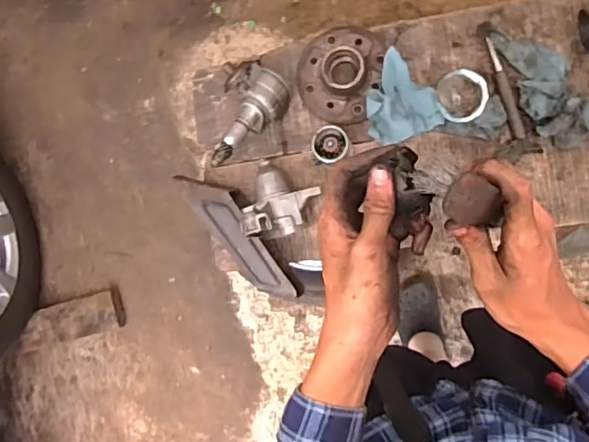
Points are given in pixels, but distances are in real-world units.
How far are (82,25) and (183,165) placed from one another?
44.6cm

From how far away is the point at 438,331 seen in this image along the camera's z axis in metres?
1.27

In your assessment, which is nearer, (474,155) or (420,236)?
(420,236)

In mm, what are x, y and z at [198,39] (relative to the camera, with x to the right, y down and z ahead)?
(-241, -457, 1423)

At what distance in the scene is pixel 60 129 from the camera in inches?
58.46

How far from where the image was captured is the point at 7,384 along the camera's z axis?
1429 mm

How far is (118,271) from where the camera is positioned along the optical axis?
140.9 cm

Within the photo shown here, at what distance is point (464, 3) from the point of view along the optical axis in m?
1.33

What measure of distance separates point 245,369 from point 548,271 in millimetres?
1077

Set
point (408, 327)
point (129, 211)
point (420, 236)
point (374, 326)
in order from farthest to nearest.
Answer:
point (129, 211) → point (408, 327) → point (420, 236) → point (374, 326)

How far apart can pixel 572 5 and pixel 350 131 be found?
1.212ft

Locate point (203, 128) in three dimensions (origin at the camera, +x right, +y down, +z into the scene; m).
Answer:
(-0.145, -0.148, 0.905)

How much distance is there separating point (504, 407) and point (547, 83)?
1.735ft

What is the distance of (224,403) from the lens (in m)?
1.38

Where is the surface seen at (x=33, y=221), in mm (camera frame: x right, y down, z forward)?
(-662, 1, 1439)

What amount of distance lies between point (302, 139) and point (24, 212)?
0.88 metres

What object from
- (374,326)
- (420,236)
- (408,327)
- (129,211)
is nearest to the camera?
(374,326)

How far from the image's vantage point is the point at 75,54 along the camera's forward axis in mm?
1474

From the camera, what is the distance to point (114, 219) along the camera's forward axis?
4.703 ft

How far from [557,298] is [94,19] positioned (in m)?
1.38

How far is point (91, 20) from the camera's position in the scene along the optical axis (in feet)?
4.77

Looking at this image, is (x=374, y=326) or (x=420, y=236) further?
(x=420, y=236)
